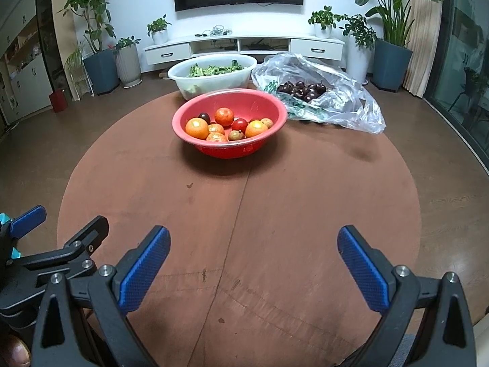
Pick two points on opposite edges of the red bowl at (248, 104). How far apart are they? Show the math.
Physical size ≈ 18.3 cm
Edge pixels: (174, 131), (286, 116)
Apparent size = √((286 − 174)² + (131 − 116)²) = 113 px
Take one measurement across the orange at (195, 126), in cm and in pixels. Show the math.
Physical size ≈ 4.0 cm
Edge pixels: (186, 123), (209, 132)
Apparent size = √((209 − 186)² + (132 − 123)²) = 25 px
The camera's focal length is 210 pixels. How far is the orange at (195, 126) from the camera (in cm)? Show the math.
Depth = focal length × physical size / apparent size = 210 × 4.0 / 25 = 33.6 cm
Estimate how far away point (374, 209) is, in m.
0.264
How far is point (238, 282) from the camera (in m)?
0.200
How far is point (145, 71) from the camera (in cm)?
208.1
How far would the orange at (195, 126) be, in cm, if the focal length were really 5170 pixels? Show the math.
Depth = focal length × physical size / apparent size = 5170 × 4.0 / 25 = 827.2 cm
